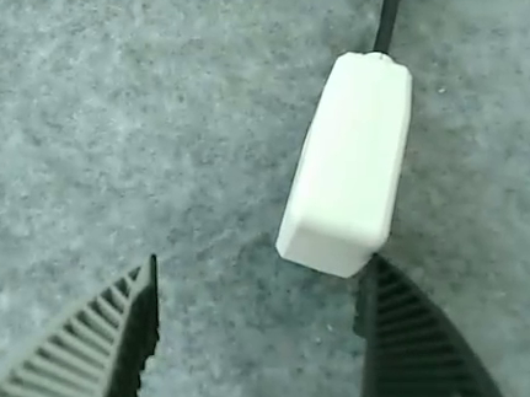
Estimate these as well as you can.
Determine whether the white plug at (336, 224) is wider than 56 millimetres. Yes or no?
No.
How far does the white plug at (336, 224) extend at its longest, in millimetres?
About 56 millimetres.
